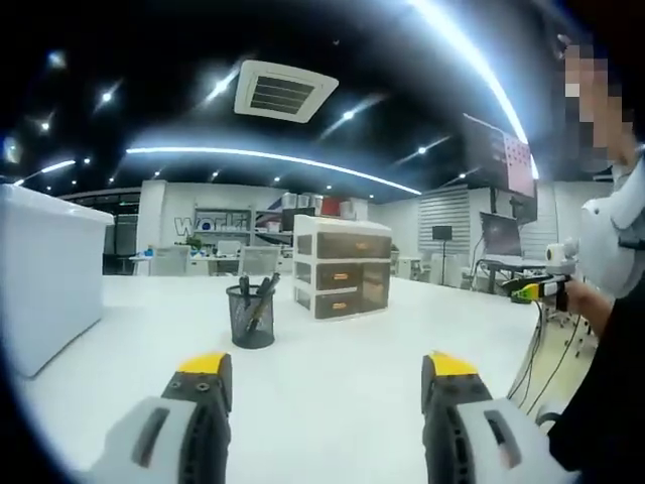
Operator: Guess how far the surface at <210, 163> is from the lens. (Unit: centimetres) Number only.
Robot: 392.7
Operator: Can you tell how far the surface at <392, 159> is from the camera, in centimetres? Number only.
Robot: 386.5
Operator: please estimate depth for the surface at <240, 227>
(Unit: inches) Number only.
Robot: 198.1
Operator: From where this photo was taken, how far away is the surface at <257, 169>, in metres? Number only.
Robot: 4.505
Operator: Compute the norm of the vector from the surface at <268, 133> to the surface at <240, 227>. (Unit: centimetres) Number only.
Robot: 270.0
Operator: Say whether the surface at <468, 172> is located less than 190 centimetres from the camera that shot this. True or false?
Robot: false
